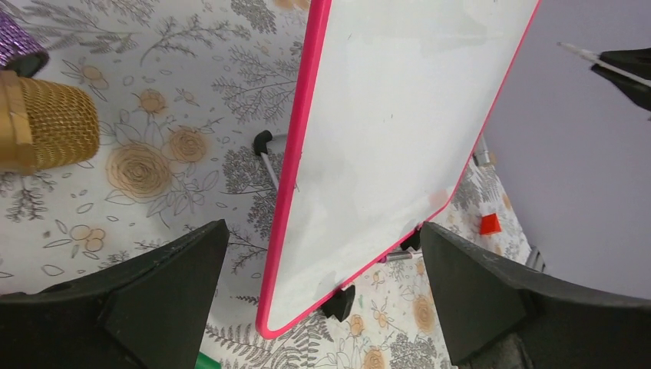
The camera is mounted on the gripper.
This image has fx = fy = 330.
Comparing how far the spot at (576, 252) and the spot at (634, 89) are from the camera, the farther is the spot at (576, 252).
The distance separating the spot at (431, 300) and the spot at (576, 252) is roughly 539 millimeters.
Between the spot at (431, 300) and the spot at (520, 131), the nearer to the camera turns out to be the spot at (431, 300).
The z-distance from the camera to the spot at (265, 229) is 269 millimeters.
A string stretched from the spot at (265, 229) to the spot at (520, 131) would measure 689 millimeters.
